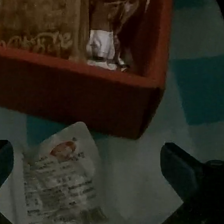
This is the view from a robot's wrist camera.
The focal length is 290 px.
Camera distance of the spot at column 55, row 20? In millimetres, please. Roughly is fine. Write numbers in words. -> one hundred eighty-three millimetres
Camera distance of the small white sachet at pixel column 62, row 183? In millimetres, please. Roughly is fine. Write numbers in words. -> one hundred sixty-eight millimetres
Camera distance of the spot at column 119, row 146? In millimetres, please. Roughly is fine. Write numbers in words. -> one hundred ninety-four millimetres
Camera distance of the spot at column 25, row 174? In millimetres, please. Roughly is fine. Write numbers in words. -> one hundred seventy-five millimetres
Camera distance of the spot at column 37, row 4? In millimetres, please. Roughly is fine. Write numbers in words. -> one hundred eighty-eight millimetres
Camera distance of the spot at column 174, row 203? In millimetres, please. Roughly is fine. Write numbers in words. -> one hundred seventy-nine millimetres
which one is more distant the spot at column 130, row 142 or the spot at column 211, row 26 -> the spot at column 211, row 26
